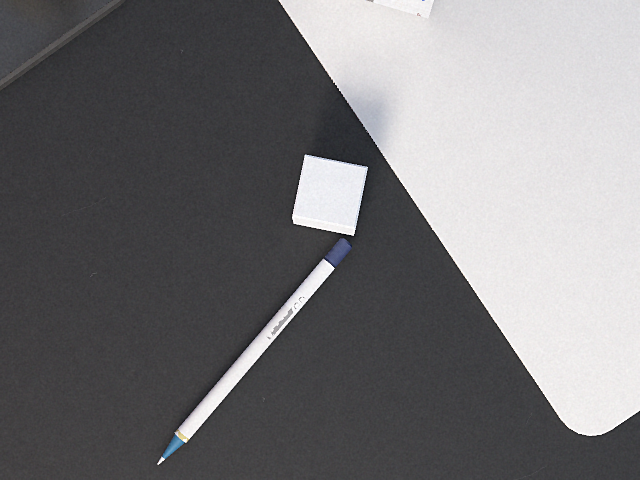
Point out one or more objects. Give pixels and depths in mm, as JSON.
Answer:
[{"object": "pen", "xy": [258, 346], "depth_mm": 498}]

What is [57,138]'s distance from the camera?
0.52 metres

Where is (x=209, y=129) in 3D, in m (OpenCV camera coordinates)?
(-0.052, -0.052, 0.515)

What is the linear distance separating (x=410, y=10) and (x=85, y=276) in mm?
196

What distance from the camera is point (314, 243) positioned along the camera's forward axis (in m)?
0.51

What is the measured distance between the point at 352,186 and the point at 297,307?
62 mm

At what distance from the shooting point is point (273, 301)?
1.664ft

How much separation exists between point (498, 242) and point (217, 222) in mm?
131

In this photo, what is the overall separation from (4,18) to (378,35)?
0.574ft

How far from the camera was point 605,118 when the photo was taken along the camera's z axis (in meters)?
0.51

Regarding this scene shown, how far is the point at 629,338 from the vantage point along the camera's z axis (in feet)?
1.65

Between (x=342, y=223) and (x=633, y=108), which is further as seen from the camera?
(x=633, y=108)

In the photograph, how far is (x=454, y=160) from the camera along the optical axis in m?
0.51

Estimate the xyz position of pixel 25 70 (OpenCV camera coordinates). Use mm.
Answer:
(-138, -79, 514)

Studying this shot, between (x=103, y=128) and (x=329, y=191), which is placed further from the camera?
(x=103, y=128)

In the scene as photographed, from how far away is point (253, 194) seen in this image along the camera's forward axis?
1.680 feet

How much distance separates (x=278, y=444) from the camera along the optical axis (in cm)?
50.1
